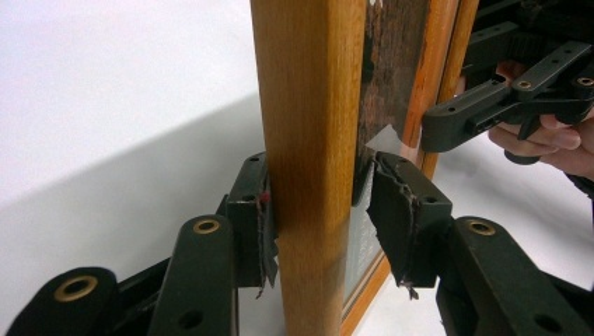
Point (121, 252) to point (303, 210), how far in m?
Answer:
About 0.109m.
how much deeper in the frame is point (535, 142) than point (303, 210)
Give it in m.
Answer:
0.126m.
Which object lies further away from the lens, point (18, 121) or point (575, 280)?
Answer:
I think point (575, 280).
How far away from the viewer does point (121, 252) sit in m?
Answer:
Roughly 0.143m from the viewpoint.
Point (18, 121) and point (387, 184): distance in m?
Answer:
That's roughly 0.200m.
